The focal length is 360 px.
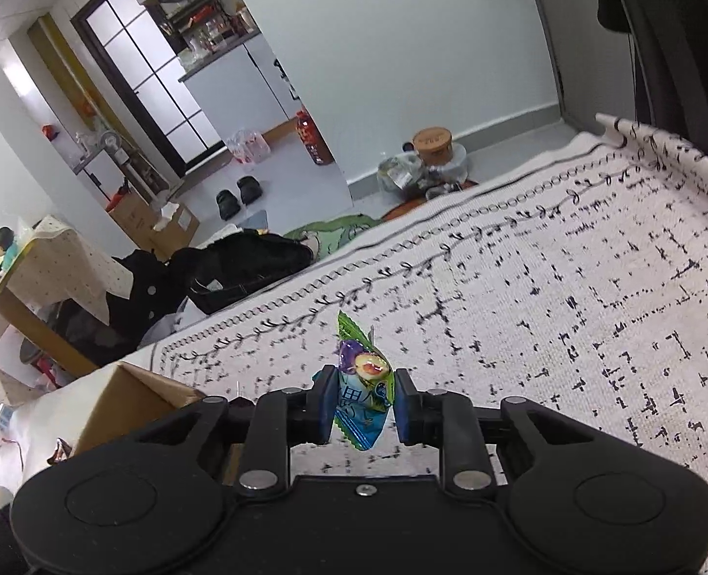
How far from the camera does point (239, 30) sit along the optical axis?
6.324 ft

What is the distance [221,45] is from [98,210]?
1.342 metres

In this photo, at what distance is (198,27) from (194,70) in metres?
0.509

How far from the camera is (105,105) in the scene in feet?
7.572

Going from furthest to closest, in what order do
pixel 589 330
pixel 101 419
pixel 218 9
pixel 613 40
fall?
pixel 218 9
pixel 613 40
pixel 101 419
pixel 589 330

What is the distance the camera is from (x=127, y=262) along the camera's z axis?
1.280 m

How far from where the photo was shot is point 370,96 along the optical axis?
1150 millimetres

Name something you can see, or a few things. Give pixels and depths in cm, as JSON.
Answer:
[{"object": "green-and-blue candy wrapper", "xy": [362, 380], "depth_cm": 13.3}]

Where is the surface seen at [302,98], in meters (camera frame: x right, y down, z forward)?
(-0.182, -0.658, 1.142)

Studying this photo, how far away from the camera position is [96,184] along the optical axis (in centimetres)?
209.2

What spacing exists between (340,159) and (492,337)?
3.868ft

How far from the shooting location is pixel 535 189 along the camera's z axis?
0.333 meters

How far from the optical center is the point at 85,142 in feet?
7.096

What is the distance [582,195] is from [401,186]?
886 mm

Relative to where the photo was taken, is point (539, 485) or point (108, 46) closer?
point (539, 485)

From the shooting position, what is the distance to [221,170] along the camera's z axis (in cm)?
249.9

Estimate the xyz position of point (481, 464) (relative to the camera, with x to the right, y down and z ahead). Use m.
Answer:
(0.024, 0.034, 0.060)

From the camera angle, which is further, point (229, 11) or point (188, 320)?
point (229, 11)
